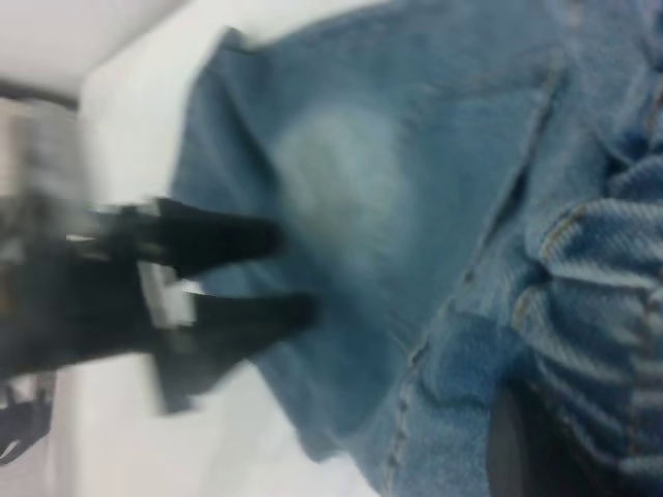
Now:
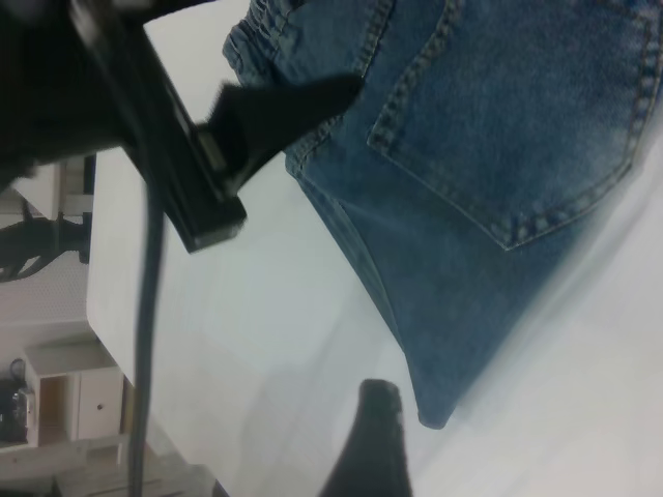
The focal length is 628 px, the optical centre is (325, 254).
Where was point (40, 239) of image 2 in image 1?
[19, 423]
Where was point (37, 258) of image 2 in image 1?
[17, 442]
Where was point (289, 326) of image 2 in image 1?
[215, 444]
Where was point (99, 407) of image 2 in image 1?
out of view
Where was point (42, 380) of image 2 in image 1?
out of view
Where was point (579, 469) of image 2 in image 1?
out of view
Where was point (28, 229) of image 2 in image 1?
[7, 413]
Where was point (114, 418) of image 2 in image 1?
out of view
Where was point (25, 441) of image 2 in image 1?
out of view
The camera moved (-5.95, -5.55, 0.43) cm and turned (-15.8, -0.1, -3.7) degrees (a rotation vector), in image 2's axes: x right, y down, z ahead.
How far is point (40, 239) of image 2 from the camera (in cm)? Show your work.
In image 1: (19, 423)
Lens distortion: small
With the camera's turn undone = (19, 423) rotated by (15.8, 0.1, 3.7) degrees = (25, 227)
Shift in x = 25 - 40 = -15 px
Pixels from centre = 25 - 325 = -300 px
Depth = (focal length · move right - pixels from centre · move ahead) / shift = (628 · (-5.95) - (-300) · 0.43) / (-15) = (-3736.6 - (-129)) / (-15) = -3607.6 / (-15) = 240.5 cm
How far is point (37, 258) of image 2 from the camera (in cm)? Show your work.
In image 1: (17, 442)
Lens distortion: small
With the camera's turn undone = (17, 442) rotated by (15.8, 0.1, 3.7) degrees = (24, 244)
Shift in y = 244 - 258 = -14 px
Pixels from centre = 244 - 254 = -10 px
Depth = (focal length · move down - pixels from centre · move ahead) / shift = (628 · (-5.55) - (-10) · 0.43) / (-14) = (-3485.4 - (-4.3)) / (-14) = -3481.1 / (-14) = 248.7 cm
